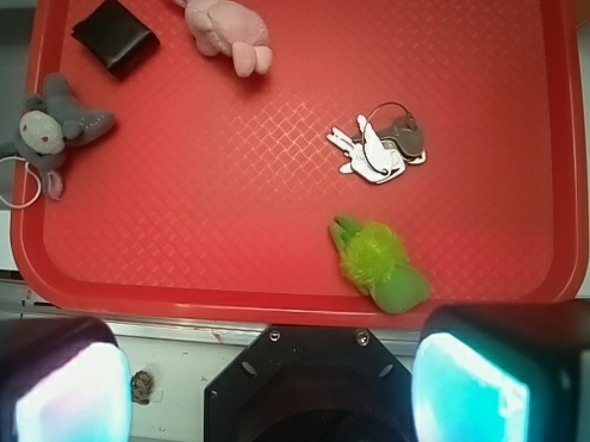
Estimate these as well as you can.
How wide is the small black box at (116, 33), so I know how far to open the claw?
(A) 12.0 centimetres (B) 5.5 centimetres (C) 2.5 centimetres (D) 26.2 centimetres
B

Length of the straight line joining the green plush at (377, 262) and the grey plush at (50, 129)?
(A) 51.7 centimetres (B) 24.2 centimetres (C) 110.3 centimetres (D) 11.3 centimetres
B

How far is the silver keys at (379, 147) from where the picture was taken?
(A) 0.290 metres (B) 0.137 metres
A

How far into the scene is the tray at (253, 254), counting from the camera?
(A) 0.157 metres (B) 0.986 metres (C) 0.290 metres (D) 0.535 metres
C

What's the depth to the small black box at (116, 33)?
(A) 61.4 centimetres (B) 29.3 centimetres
B

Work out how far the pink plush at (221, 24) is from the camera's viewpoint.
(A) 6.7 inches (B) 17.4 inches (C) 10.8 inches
C

